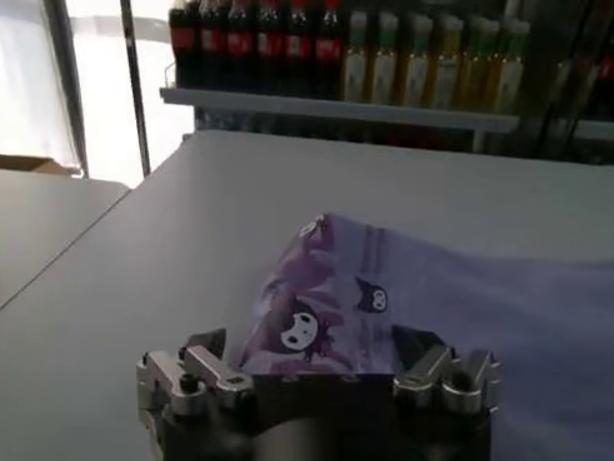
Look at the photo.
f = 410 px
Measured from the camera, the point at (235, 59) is 101.8 cm away.
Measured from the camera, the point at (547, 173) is 50.8 cm away.
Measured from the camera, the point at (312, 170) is 46.4 cm away.
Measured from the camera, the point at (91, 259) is 29.3 cm away.
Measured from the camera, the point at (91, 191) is 37.7 cm away.
